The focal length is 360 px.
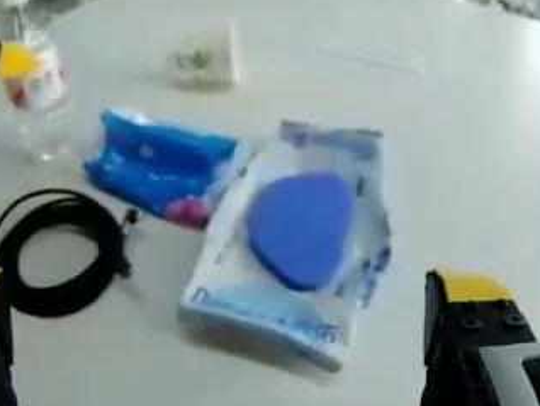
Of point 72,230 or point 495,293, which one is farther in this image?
point 72,230

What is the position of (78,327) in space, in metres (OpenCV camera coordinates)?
(-0.118, 0.088, 0.204)

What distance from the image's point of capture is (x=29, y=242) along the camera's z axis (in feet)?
0.793

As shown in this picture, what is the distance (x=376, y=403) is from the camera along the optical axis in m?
0.185

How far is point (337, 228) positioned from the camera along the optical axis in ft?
0.865

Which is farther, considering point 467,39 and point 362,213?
point 467,39

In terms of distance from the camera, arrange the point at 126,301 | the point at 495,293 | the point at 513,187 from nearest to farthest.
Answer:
the point at 495,293
the point at 126,301
the point at 513,187

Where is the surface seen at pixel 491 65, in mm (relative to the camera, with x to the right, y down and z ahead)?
(394, -206, 506)

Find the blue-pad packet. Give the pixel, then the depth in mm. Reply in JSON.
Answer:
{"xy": [241, 293], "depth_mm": 223}

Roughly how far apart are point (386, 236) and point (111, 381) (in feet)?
0.686

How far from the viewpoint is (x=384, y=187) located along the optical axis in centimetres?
30.8

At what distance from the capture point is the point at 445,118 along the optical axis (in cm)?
38.8

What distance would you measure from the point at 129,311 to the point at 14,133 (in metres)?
0.273

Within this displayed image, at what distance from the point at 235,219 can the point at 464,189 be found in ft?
0.706

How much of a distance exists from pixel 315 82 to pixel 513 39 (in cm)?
57.1

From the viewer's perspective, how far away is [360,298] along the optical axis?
0.223 m

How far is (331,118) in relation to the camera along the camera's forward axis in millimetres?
379

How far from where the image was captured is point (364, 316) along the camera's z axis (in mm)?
227
